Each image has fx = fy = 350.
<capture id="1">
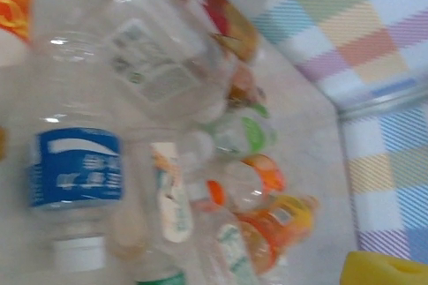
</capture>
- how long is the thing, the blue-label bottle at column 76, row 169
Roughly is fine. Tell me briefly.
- Somewhere around 167 mm.
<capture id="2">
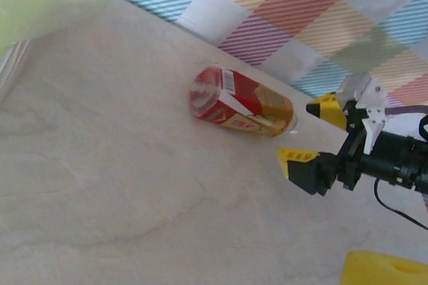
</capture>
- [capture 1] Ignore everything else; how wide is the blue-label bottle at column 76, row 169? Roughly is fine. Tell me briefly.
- About 58 mm, judging by the image.
